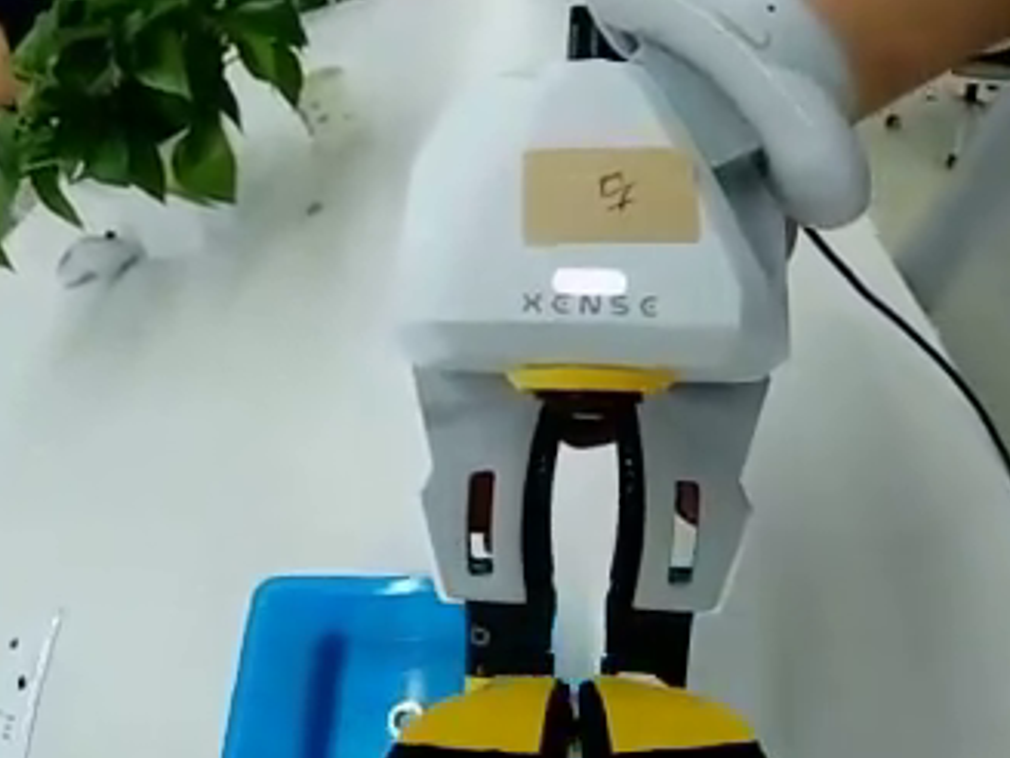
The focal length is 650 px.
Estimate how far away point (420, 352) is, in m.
0.101
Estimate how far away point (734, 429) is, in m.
0.155
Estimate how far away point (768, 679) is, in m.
0.252
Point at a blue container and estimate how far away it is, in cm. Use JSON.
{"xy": [343, 651], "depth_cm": 28.0}
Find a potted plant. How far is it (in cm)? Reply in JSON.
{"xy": [121, 66], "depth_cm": 36.0}
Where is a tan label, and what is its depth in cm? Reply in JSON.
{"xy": [589, 195], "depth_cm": 9.1}
